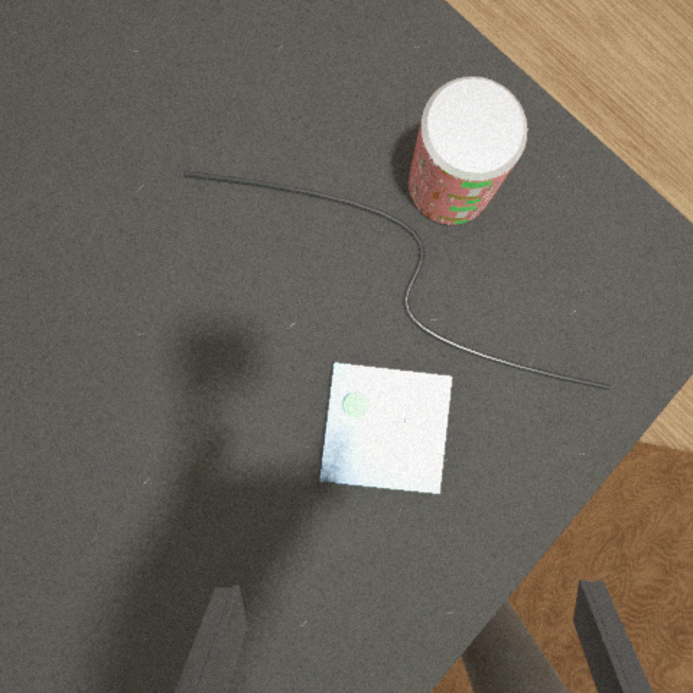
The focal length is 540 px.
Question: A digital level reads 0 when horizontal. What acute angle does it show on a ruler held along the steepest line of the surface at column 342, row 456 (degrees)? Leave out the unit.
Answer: 0

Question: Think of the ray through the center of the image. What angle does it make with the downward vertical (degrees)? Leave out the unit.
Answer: 4

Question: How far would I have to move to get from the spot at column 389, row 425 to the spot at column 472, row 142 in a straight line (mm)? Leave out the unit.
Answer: 226

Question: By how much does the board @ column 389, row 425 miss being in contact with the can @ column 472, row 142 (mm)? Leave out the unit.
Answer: 131

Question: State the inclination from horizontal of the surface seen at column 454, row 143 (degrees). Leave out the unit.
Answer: 0

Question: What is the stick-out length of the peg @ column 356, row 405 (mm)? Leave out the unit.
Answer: 12

